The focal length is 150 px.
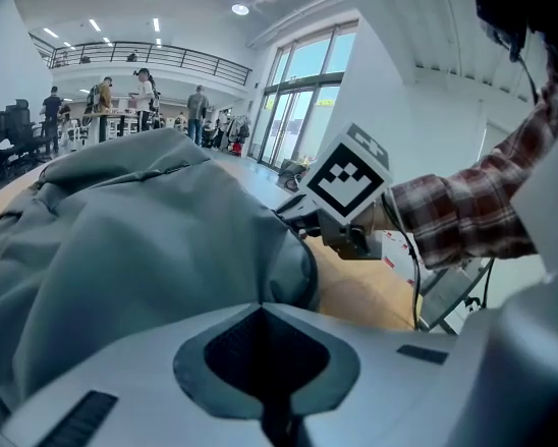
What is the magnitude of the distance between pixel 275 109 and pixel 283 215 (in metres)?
5.23

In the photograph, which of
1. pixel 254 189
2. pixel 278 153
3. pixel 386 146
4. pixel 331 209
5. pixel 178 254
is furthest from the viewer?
pixel 278 153

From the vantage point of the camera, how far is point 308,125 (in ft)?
10.97

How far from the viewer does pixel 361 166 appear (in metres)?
0.12

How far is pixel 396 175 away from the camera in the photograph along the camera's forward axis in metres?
1.87

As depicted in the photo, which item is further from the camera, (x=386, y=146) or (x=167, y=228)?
(x=386, y=146)

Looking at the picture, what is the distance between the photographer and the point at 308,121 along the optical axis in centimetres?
333.7

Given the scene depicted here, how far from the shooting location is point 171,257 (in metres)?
0.12

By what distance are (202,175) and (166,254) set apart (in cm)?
11.5

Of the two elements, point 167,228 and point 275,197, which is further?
point 275,197

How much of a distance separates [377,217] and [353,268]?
13.3cm

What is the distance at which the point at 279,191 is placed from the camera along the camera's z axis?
1.889 ft

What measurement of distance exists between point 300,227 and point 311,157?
3.51m

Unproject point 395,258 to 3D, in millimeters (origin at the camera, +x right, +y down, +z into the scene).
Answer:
(1479, 423, 1700)

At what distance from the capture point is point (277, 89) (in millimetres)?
3848

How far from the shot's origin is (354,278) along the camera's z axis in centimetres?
24.7

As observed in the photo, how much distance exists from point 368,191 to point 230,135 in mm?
5680

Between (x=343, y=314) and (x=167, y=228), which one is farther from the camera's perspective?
(x=343, y=314)

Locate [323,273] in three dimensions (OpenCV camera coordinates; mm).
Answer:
(71, 78, 234)

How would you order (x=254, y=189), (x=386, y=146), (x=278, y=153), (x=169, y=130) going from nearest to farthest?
(x=169, y=130) < (x=254, y=189) < (x=386, y=146) < (x=278, y=153)

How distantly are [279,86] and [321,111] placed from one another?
2012 millimetres

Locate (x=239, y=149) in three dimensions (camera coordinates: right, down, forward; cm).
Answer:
(-128.9, -255.4, 480.9)

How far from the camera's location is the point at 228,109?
4908 mm
